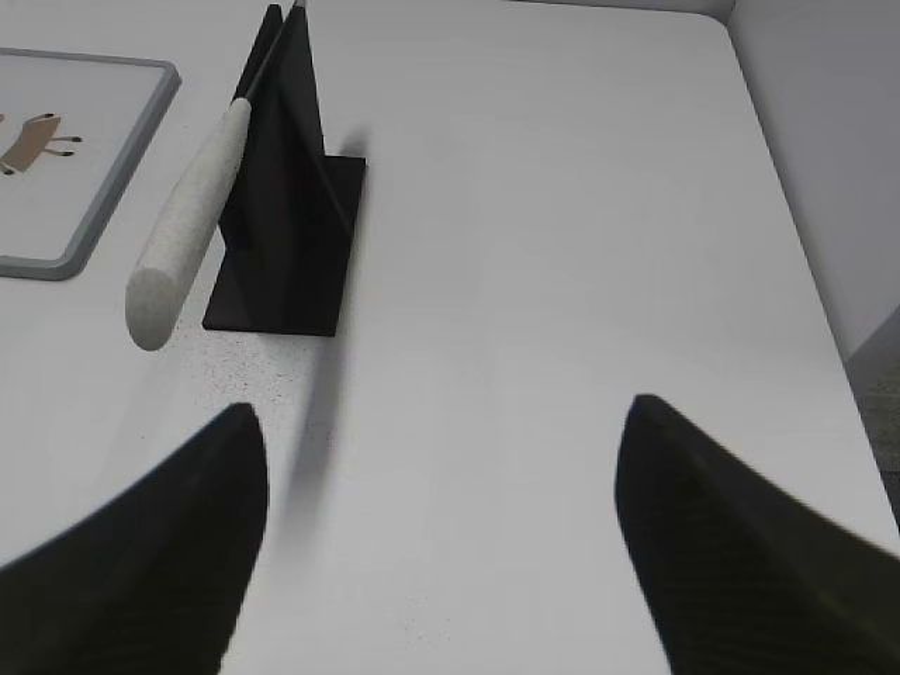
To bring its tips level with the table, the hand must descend 0.235 metres.
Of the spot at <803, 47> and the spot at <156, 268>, the spot at <156, 268> is higher.
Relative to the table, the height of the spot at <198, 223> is 0.147 metres.
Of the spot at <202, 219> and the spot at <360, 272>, the spot at <202, 219> is higher.
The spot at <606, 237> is 0.000 metres above the table.
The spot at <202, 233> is 0.144 metres above the table.
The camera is 0.348 metres above the table.
